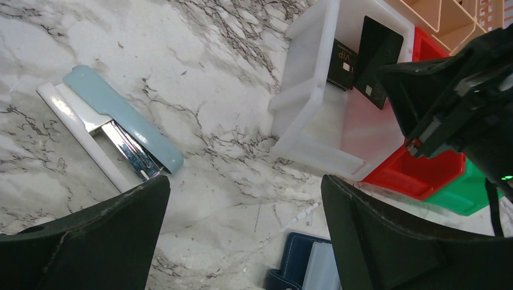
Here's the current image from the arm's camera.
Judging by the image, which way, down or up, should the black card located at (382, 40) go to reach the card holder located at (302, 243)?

down

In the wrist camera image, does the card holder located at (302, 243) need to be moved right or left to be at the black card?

right

